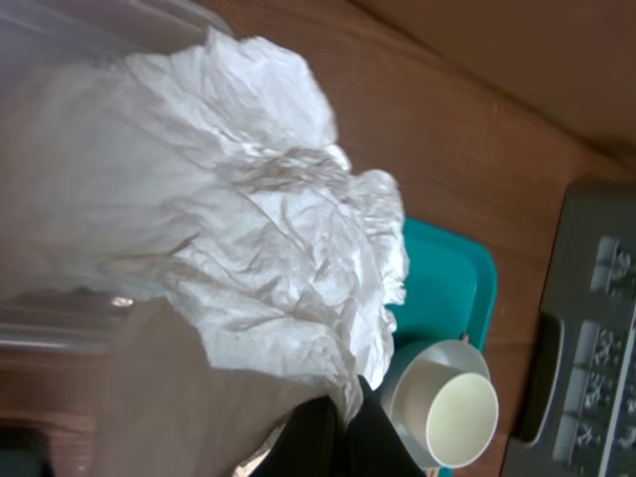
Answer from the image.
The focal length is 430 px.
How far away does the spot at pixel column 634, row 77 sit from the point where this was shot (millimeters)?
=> 352mm
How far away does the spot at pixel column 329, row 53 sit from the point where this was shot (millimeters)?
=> 374mm
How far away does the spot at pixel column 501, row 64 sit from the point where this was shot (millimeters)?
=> 398mm
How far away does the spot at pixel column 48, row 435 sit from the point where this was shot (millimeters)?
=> 305mm
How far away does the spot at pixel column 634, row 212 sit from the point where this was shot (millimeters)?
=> 439mm
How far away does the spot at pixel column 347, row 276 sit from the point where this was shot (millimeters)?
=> 131mm
